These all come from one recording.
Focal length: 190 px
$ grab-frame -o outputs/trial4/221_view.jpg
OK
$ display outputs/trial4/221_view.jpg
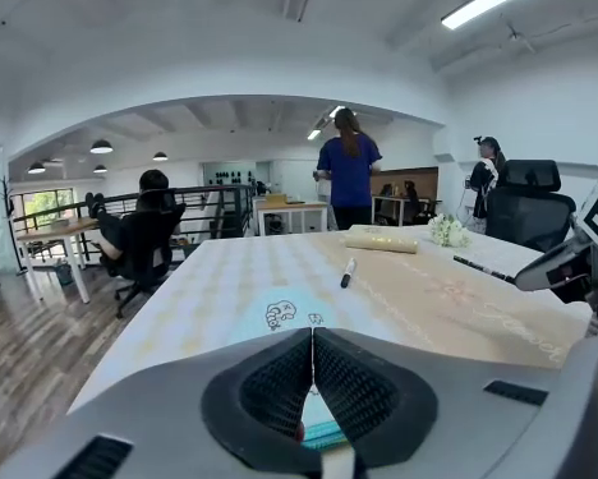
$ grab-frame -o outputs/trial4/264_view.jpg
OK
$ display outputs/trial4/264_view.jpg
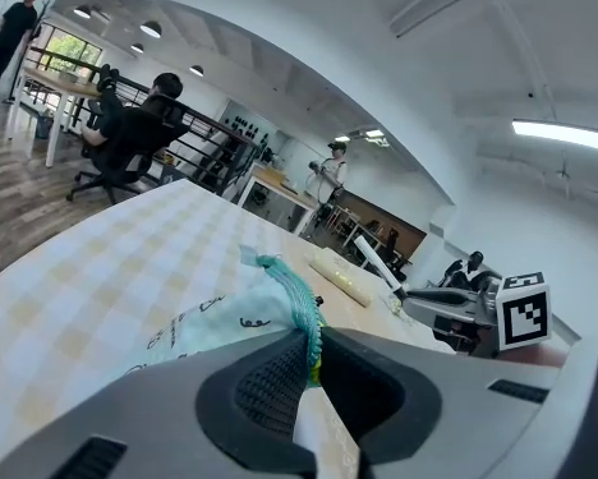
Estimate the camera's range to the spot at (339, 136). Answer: I'd estimate 4.92 m.
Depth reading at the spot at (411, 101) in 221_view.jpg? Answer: It's about 2.46 m away.
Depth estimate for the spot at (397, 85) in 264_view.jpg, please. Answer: 2.07 m, roughly.
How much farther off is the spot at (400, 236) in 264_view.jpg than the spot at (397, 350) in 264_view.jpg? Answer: Approximately 3.94 m.
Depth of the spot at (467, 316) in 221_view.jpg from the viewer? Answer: Its depth is about 0.24 m.
